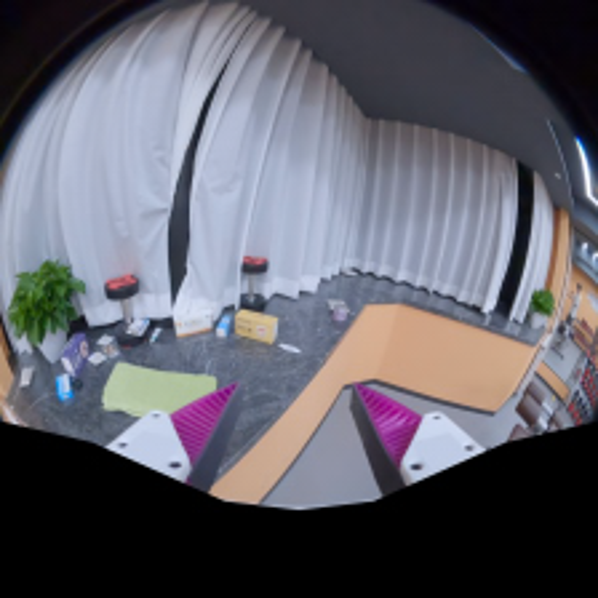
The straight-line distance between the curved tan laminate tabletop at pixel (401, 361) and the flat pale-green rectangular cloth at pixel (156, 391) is 188.9 centimeters.
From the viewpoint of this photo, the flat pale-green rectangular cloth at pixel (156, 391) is 57.9 centimeters away.
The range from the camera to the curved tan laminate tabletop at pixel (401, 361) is 187.4 centimeters.
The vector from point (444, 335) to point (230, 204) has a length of 177.8 centimeters.
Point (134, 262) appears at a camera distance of 74.0 centimeters.
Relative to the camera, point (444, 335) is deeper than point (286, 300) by 23.7 centimeters.
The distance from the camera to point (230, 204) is 85.3 centimeters.
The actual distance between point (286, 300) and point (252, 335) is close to 45.7 centimeters.
